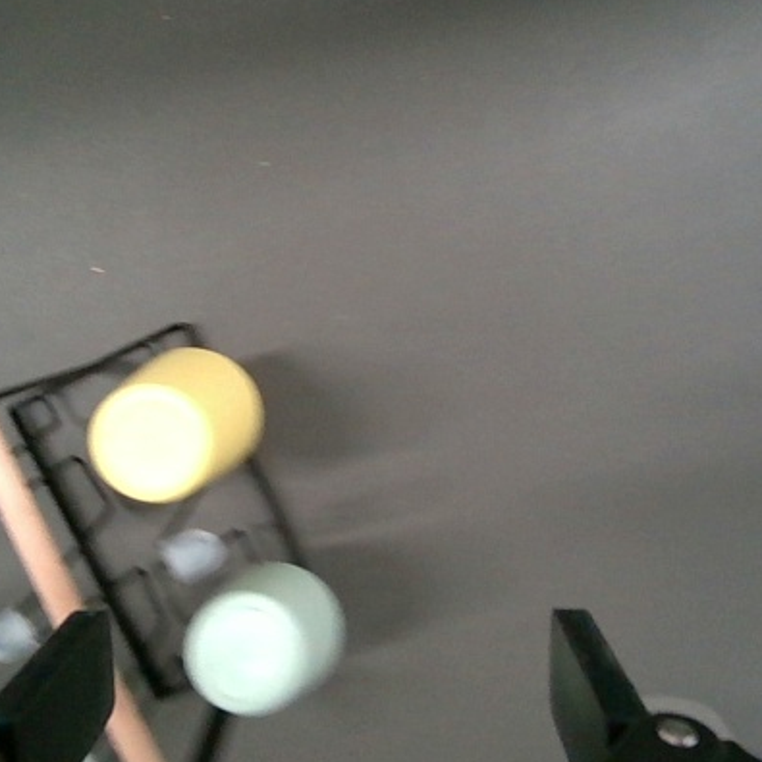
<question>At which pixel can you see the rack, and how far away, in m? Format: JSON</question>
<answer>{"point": [60, 456], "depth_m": 0.501}</answer>
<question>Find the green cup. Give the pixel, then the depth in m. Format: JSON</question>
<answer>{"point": [259, 637], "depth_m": 0.362}</answer>
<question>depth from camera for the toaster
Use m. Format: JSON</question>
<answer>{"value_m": null}</answer>
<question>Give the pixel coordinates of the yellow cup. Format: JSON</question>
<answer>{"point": [170, 427]}</answer>
